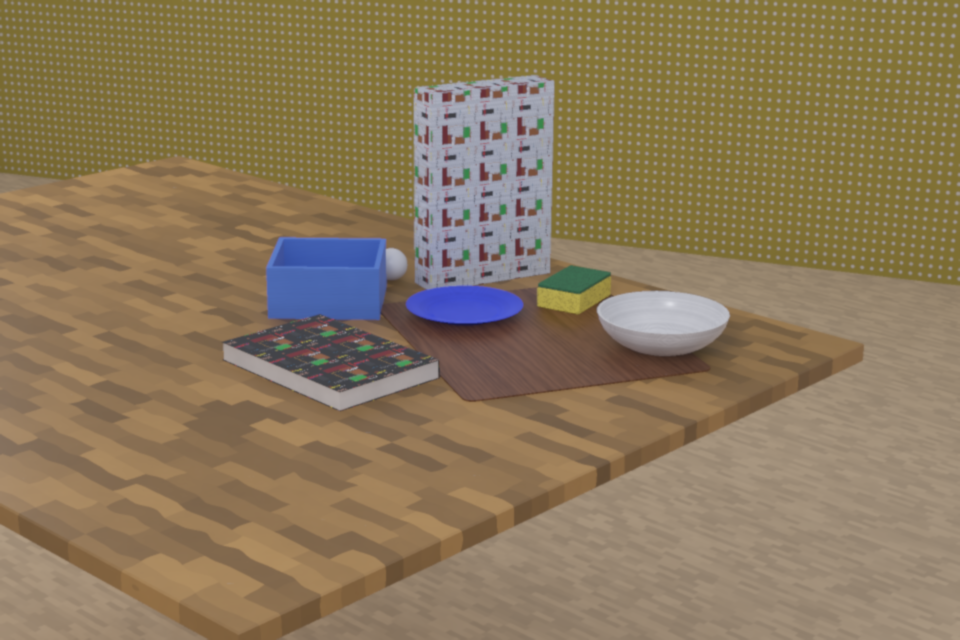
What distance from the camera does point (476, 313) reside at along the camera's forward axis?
2522mm

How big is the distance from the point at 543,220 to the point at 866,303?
270.0 cm

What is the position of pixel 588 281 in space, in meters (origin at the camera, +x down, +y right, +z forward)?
(-0.057, 0.160, 2.562)

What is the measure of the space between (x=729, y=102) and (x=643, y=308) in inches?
121.45

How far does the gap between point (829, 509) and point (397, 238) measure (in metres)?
1.412

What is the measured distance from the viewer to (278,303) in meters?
2.506

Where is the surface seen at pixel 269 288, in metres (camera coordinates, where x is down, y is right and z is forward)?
(-0.045, -0.303, 2.499)

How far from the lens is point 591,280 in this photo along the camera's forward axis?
256.6cm

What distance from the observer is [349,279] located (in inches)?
98.13

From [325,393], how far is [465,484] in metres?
0.299

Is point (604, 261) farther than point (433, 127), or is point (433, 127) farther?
point (604, 261)

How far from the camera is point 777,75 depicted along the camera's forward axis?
535.3 centimetres

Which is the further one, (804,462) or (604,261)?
(604,261)

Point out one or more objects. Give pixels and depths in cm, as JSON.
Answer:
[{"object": "bowl", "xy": [662, 319], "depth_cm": 246.7}, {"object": "sponge", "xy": [574, 289], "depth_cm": 252.6}]

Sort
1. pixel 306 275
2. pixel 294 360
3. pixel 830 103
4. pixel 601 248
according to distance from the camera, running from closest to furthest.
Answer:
pixel 294 360, pixel 306 275, pixel 830 103, pixel 601 248

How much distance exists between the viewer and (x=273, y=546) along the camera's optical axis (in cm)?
182.7

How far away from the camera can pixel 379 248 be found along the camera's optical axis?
258.3 centimetres

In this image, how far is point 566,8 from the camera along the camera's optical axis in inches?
217.97
